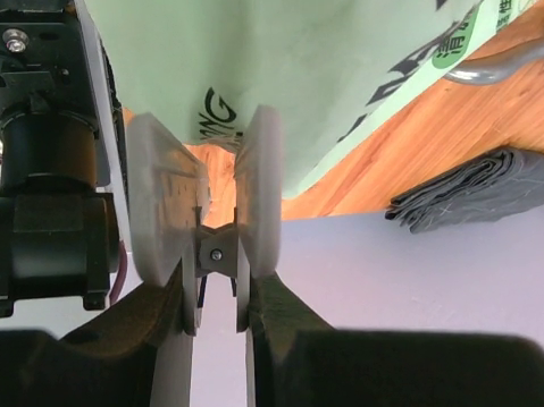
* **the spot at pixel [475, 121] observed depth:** 18.2 in
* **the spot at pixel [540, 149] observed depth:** 22.0 in
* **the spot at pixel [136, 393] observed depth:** 2.1 in
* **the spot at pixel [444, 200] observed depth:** 23.6 in
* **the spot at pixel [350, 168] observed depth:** 19.9 in
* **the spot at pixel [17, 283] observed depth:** 8.7 in
